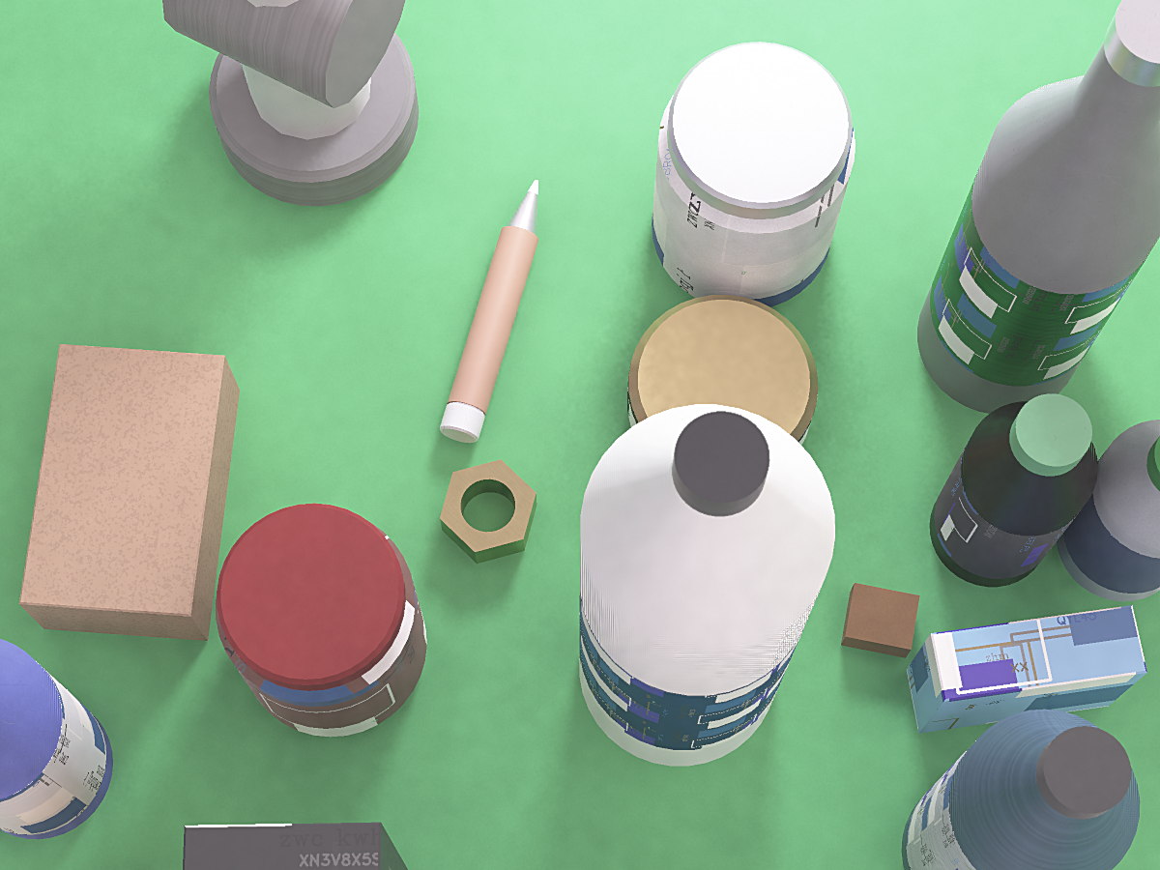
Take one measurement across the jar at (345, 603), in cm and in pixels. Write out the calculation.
Real size: about 8.0 cm
Opposite edges: (241, 673), (406, 563)
Size in pixels = sqrt((406 - 241)^2 + (673 - 563)^2) = 198 px
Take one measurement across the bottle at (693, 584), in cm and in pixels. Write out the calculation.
Real size: about 8.6 cm
Opposite edges: (580, 584), (821, 586)
Size in pixels = sqrt((821 - 580)^2 + (586 - 584)^2) = 241 px
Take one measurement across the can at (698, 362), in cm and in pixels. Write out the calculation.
Real size: about 8.2 cm
Opposite edges: (633, 355), (817, 375)
Size in pixels = sqrt((817 - 633)^2 + (375 - 355)^2) = 185 px
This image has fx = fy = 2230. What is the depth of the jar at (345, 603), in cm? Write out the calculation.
Depth = focal length * real size / size in pixels = 2230 * 8.0 / 198 = 90.1 cm
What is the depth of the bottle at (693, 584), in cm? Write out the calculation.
Depth = focal length * real size / size in pixels = 2230 * 8.6 / 241 = 79.6 cm
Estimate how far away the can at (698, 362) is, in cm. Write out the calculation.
Depth = focal length * real size / size in pixels = 2230 * 8.2 / 185 = 98.8 cm
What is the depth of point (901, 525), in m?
1.010
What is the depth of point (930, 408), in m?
1.027
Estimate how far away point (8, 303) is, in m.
1.042
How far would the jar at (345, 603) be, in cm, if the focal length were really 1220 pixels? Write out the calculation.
Depth = focal length * real size / size in pixels = 1220 * 8.0 / 198 = 49.3 cm
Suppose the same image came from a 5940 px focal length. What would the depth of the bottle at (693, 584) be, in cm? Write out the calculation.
Depth = focal length * real size / size in pixels = 5940 * 8.6 / 241 = 212.0 cm
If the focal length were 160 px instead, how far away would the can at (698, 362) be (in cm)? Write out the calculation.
Depth = focal length * real size / size in pixels = 160 * 8.2 / 185 = 7.1 cm
